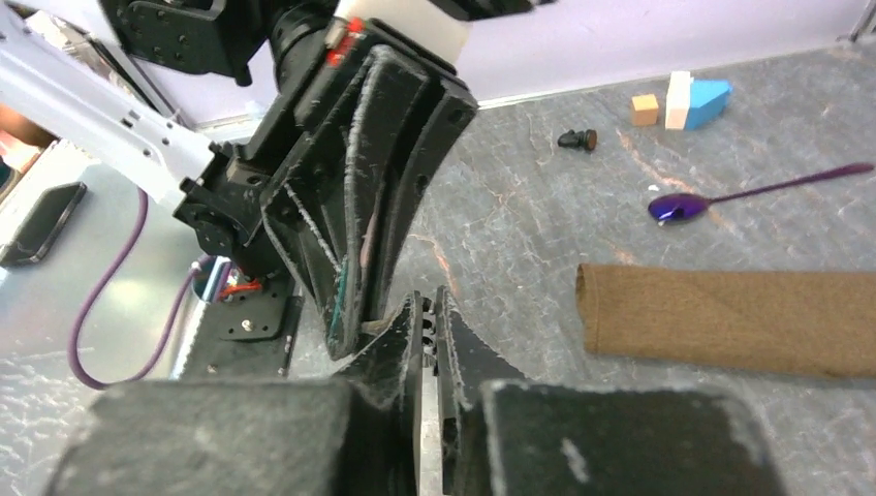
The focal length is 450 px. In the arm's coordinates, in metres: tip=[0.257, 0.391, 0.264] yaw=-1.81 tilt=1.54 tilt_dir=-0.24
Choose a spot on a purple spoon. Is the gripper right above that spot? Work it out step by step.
Purple spoon: at (674, 209)
Spot straight below the gripper: (491, 466)
Offset right in the picture ≈ 0.201 m
Offset up in the picture ≈ 0.224 m
Picture right, in the arm's axes = (cos(yaw), sin(yaw)) = (cos(-1.81), sin(-1.81)) = (-0.237, -0.972)
Picture up, in the arm's axes = (-sin(yaw), cos(yaw)) = (0.972, -0.237)
Move = offset right · picture right + offset up · picture up = 0.201 · (-0.237, -0.972) + 0.224 · (0.972, -0.237) = (0.170, -0.248) m
Goal = tip + move = (0.257, 0.391) + (0.170, -0.248) = (0.427, 0.143) m
Distance to move = √(0.170² + (-0.248)²) = 0.301 m
Lined up (within 0.02 m)? 0.301 ≥ 0.02, so no
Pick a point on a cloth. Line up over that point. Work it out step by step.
Cloth: at (786, 322)
Spot straight below the gripper: (491, 466)
Offset right in the picture ≈ 0.236 m
Offset up in the picture ≈ 0.085 m
Picture right, in the arm's axes = (cos(yaw), sin(yaw)) = (cos(-1.81), sin(-1.81)) = (-0.237, -0.972)
Picture up, in the arm's axes = (-sin(yaw), cos(yaw)) = (0.972, -0.237)
Move = offset right · picture right + offset up · picture up = 0.236 · (-0.237, -0.972) + 0.085 · (0.972, -0.237) = (0.027, -0.250) m
Goal = tip + move = (0.257, 0.391) + (0.027, -0.250) = (0.284, 0.141) m
Distance to move = √(0.027² + (-0.250)²) = 0.251 m
Already lined up (within 0.02 m)? 0.251 ≥ 0.02, so no
